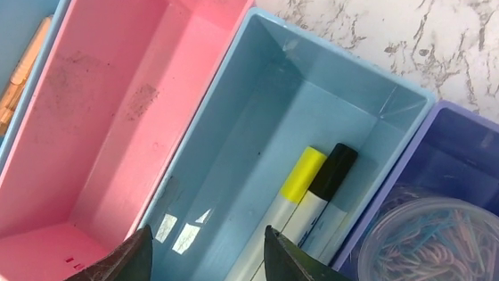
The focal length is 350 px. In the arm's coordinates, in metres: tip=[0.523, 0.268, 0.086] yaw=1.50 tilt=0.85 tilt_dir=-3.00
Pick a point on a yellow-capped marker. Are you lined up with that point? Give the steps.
Yellow-capped marker: at (294, 188)
Spot straight below the gripper: (232, 219)
Error right in the picture: about 0.036 m
Error up in the picture: about 0.020 m
Picture right, in the arm's axes = (cos(yaw), sin(yaw)) = (cos(1.50), sin(1.50)) = (0.071, 0.997)
Picture up, in the arm's axes = (-sin(yaw), cos(yaw)) = (-0.997, 0.071)
Move = error right * picture right + error up * picture up = 0.036 * (0.071, 0.997) + 0.020 * (-0.997, 0.071) = (-0.017, 0.037) m
Goal = tip + move = (0.523, 0.268) + (-0.017, 0.037) = (0.506, 0.305) m
Length of the move = sqrt((-0.017)^2 + 0.037^2) = 0.041 m
Lined up (within 0.02 m)? 0.041 >= 0.02, so no
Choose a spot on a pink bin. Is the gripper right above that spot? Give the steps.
Pink bin: at (143, 40)
Spot straight below the gripper: (232, 219)
Error right in the picture: about -0.052 m
Error up in the picture: about 0.107 m
Picture right, in the arm's axes = (cos(yaw), sin(yaw)) = (cos(1.50), sin(1.50)) = (0.071, 0.997)
Picture up, in the arm's axes = (-sin(yaw), cos(yaw)) = (-0.997, 0.071)
Move = error right * picture right + error up * picture up = -0.052 * (0.071, 0.997) + 0.107 * (-0.997, 0.071) = (-0.110, -0.044) m
Goal = tip + move = (0.523, 0.268) + (-0.110, -0.044) = (0.413, 0.224) m
Length of the move = sqrt((-0.110)^2 + (-0.044)^2) = 0.118 m
Lined up (within 0.02 m)? 0.118 >= 0.02, so no
